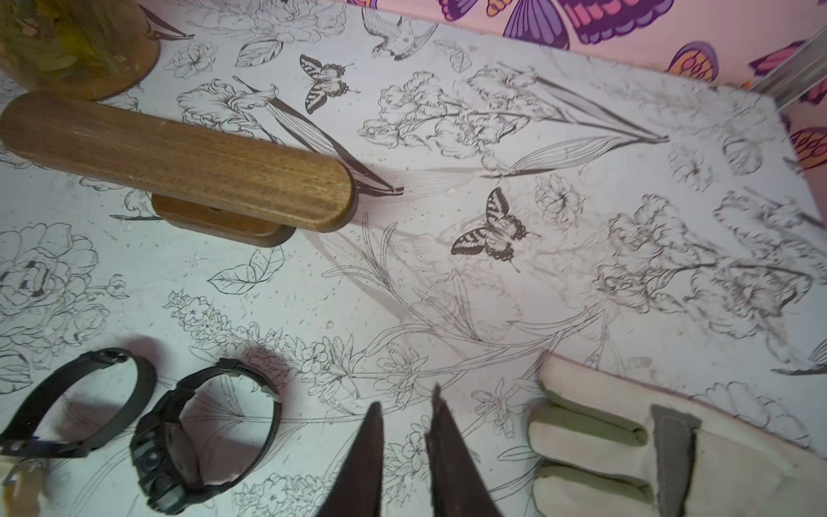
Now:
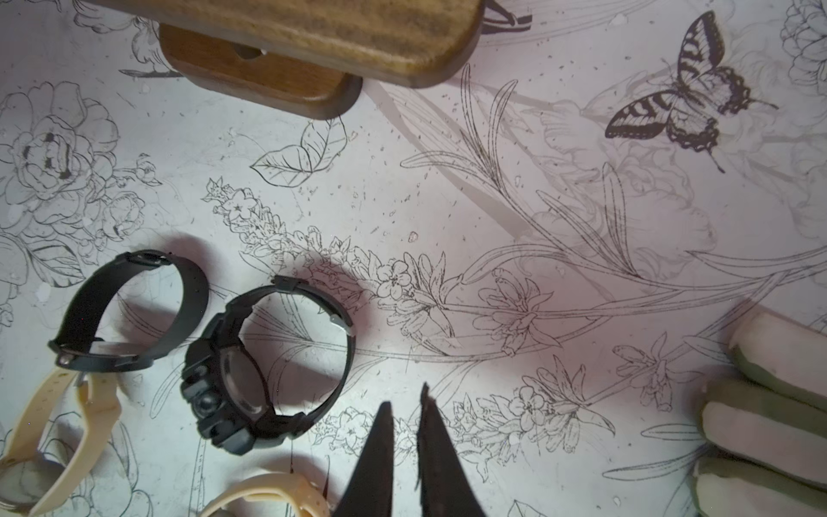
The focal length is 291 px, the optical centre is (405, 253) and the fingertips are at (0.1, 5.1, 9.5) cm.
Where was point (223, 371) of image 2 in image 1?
[167, 439]
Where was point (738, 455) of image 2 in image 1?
[555, 461]
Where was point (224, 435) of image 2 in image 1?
[160, 493]
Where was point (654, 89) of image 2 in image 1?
[475, 227]
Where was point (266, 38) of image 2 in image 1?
[234, 208]
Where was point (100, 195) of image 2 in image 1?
[67, 308]
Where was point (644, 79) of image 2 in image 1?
[469, 221]
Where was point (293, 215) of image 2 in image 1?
[239, 314]
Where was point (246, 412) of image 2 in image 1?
[182, 473]
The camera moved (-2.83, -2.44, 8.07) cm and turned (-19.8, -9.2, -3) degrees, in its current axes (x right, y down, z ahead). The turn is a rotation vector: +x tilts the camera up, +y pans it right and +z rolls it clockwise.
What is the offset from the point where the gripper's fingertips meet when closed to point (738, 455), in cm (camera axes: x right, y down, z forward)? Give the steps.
Same point in image 1: (555, 461)
Lens distortion: small
With the camera's turn undone = (555, 461) rotated by (19.8, 9.2, 3) degrees = (579, 354)
Disparity in x = 579 - 738 = -159 px
Pixels from centre = 579 - 405 = 174 px
Depth = (focal length · move right - pixels from centre · move ahead) / disparity = (291 · (-2.83) - 174 · 8.07) / (-159) = (-823.53 - 1404.18) / (-159) = -2227.71 / (-159) = 14.0 cm
Right of the camera ≈ 16.0 cm
Down from the camera ≈ 9.1 cm
Offset = (right, down, depth) - fingertips = (16.0, 9.1, 14.0) - (0.1, 5.1, 9.5) = (15.9, 4.0, 4.5) cm
Between the fingers? no
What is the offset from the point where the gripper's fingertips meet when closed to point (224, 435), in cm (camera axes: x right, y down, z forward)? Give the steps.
Same point in image 1: (160, 493)
Lens distortion: small
With the camera's turn undone = (160, 493) rotated by (19.8, 9.2, 3) degrees = (256, 335)
Disparity in y = 335 - 435 = -100 px
Pixels from centre = 335 - 253 = 82 px
Depth = (focal length · move down - pixels from centre · move ahead) / disparity = (291 · (-2.44) - 82 · 8.07) / (-100) = (-710.04 - 661.74) / (-100) = -1371.78 / (-100) = 13.7 cm
Right of the camera ≈ -8.5 cm
Down from the camera ≈ 8.0 cm
Offset = (right, down, depth) - fingertips = (-8.5, 8.0, 13.7) - (0.1, 5.1, 9.5) = (-8.6, 2.9, 4.2) cm
Between the fingers? no
